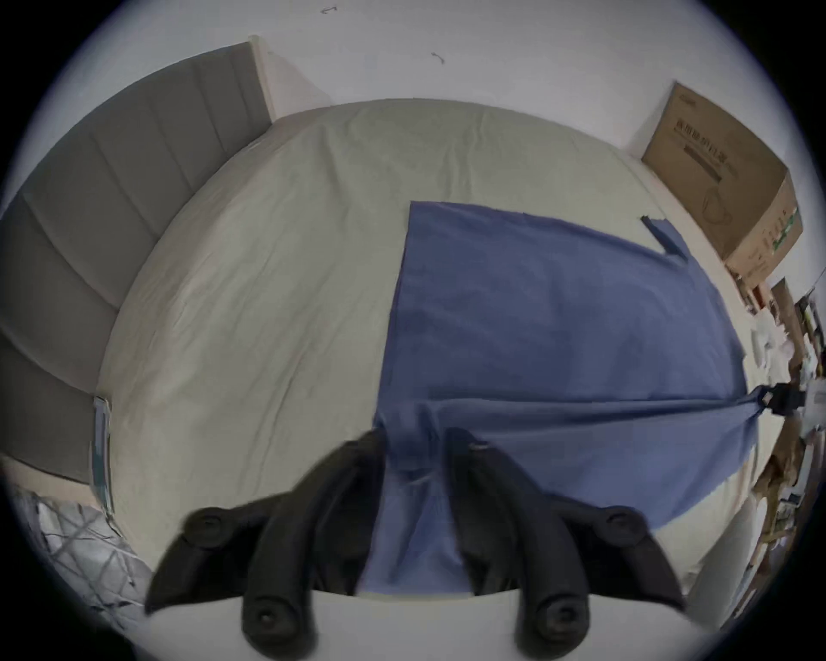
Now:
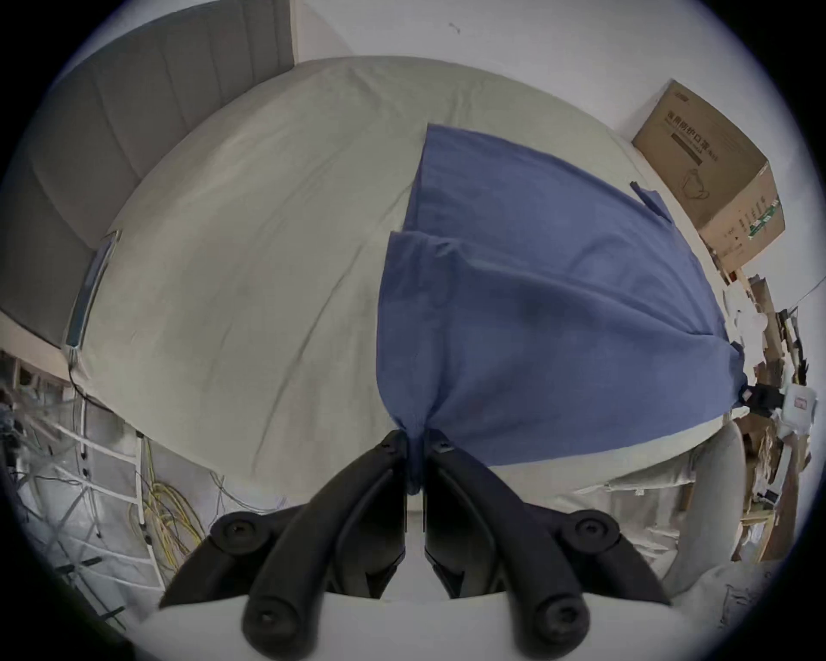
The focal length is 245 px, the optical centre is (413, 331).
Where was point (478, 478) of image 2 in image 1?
on the gripper
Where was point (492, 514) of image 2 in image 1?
on the gripper
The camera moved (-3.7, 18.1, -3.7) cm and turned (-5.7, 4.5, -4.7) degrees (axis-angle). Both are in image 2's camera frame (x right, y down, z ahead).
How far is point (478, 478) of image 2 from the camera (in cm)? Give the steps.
Same point in image 1: it moves with the camera, so can't triangulate
Estimated depth: about 6.9 cm
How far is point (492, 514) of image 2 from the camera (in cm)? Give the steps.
Same point in image 1: it moves with the camera, so can't triangulate
Estimated depth: about 5.3 cm
